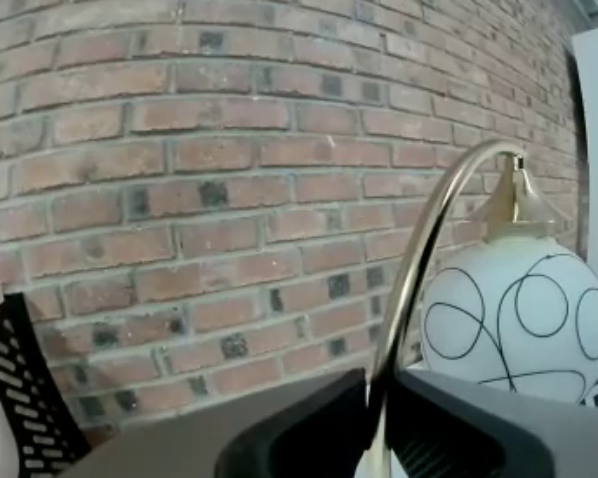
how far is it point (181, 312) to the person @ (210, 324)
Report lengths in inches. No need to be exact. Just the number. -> Person not visible
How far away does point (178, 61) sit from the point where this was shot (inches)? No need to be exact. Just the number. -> 14
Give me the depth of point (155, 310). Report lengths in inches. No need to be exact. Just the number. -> 15
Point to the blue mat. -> Not in the image
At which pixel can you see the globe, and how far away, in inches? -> (513, 317), 4 inches
